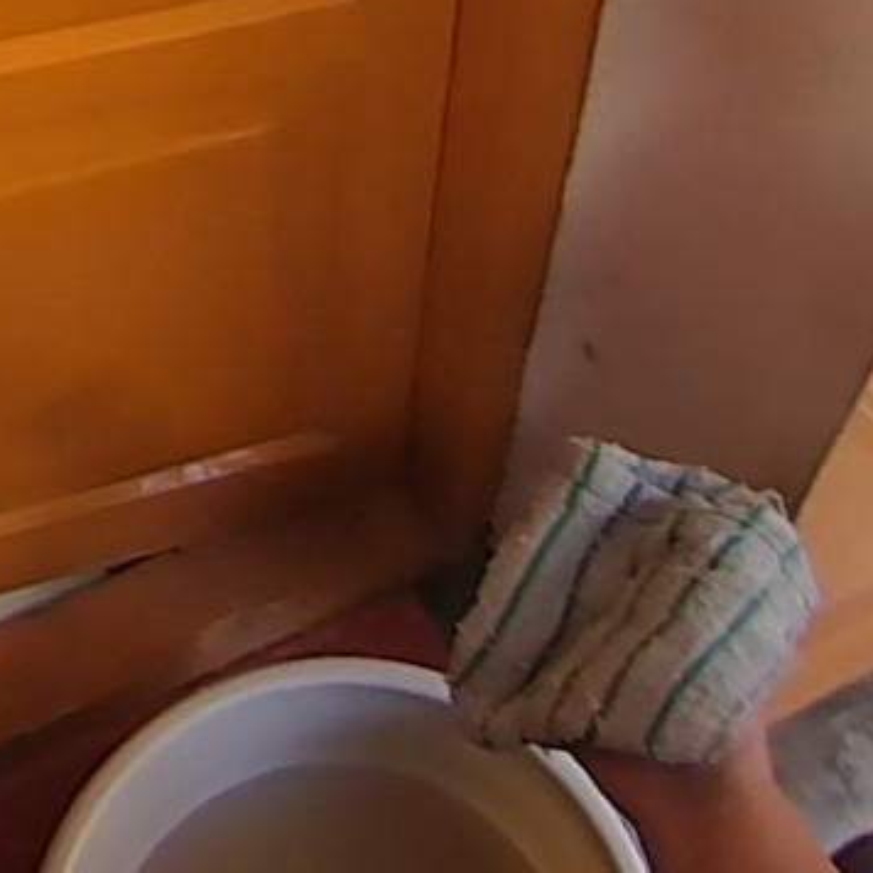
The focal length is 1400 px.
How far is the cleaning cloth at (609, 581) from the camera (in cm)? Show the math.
Opposite edges: (460, 620), (809, 618)
True size ≈ 15.4 cm
Apparent size = √((809 − 460)² + (620 − 618)²) = 349 px
Distance = focal length × true size ÷ apparent size = 1400 × 15.4 ÷ 349 = 61.8 cm
